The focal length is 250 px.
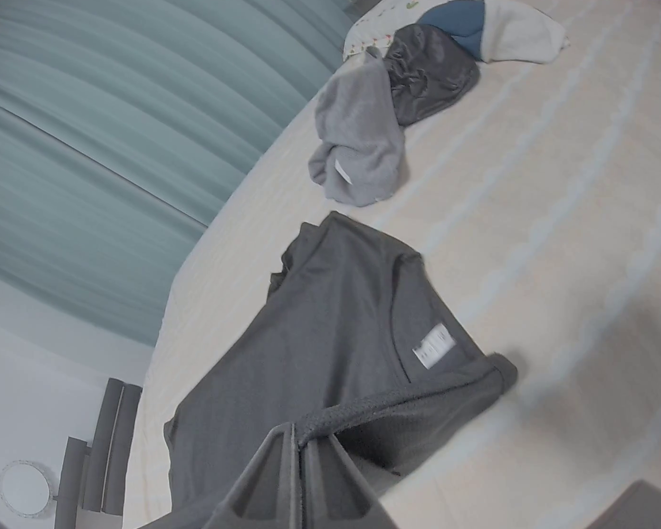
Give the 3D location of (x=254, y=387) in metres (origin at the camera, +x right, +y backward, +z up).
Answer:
(-0.101, -0.296, -0.166)

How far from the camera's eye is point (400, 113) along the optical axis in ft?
1.159

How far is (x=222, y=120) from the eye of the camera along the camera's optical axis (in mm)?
1189

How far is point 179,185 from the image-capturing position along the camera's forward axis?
1.308 metres

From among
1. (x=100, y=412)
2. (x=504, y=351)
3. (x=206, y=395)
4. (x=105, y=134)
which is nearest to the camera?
(x=504, y=351)

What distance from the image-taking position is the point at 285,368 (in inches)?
10.92

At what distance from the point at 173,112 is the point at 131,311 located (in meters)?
1.676

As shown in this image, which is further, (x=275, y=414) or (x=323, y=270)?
(x=323, y=270)

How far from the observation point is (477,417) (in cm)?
13.6

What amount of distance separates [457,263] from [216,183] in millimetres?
1499

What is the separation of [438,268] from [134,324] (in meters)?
2.568

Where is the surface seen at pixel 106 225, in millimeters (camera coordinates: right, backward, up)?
(-1497, -1261, 321)

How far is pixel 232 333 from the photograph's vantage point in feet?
1.391

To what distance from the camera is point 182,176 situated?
1.284 m

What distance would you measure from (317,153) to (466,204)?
0.284 m

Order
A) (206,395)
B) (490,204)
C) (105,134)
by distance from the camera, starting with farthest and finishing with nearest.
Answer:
(105,134), (206,395), (490,204)

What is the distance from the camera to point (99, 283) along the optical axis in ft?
4.807

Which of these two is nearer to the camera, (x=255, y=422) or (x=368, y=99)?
(x=255, y=422)

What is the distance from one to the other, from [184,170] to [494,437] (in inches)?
64.67

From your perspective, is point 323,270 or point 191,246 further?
point 191,246

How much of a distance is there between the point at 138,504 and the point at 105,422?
1763 millimetres

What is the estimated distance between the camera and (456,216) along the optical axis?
9.11 inches

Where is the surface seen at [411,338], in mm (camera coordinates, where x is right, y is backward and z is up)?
(70, -201, -61)
